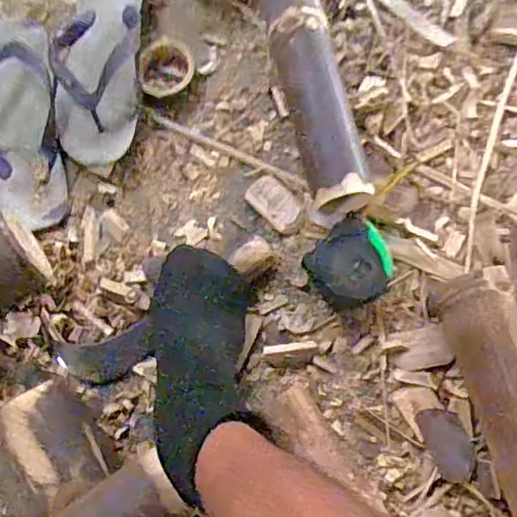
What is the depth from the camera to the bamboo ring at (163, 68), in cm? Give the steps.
Edge pixels: (163, 37), (163, 99)
Actual size across the line of sight ≈ 6.8 cm
Size in the image = 99 − 37 = 62 px
Focal length ≈ 550 px
Distance from the camera = focal length × actual size ÷ size in the image = 550 × 6.8 ÷ 62 = 60.3 cm
